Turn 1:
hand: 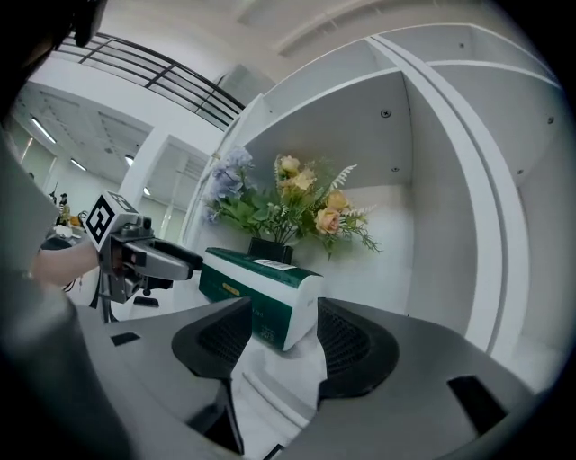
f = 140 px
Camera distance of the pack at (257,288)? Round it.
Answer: The estimated depth of the pack at (257,288) from the camera is 13 cm.
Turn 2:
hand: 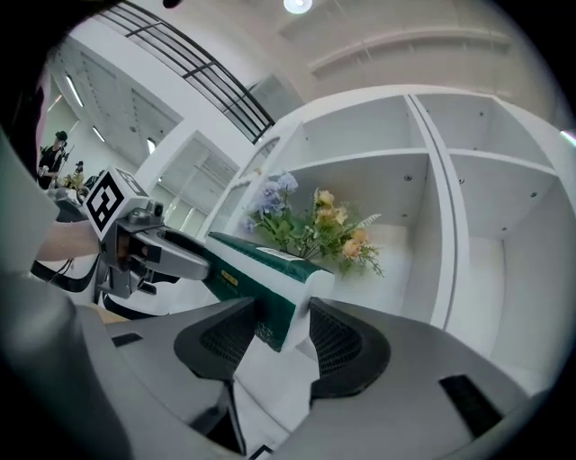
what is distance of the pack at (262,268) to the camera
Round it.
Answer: The photo places the pack at (262,268) at a depth of 11 cm.
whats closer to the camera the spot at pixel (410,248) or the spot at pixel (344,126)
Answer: Between the spot at pixel (344,126) and the spot at pixel (410,248), the nearer to the camera turns out to be the spot at pixel (410,248).
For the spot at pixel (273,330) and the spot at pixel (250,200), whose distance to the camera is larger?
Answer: Of the spot at pixel (273,330) and the spot at pixel (250,200), the one farther from the camera is the spot at pixel (250,200).
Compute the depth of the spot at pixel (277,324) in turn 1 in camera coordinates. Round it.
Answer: Measured from the camera, the spot at pixel (277,324) in turn 1 is 11 cm away.
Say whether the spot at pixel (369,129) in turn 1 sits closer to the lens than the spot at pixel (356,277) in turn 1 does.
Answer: yep
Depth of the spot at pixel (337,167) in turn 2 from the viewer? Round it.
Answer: Looking through the camera, the spot at pixel (337,167) in turn 2 is about 27 cm away.
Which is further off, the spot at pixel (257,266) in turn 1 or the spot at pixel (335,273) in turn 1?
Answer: Comparing the spot at pixel (335,273) in turn 1 and the spot at pixel (257,266) in turn 1, the more distant object is the spot at pixel (335,273) in turn 1.
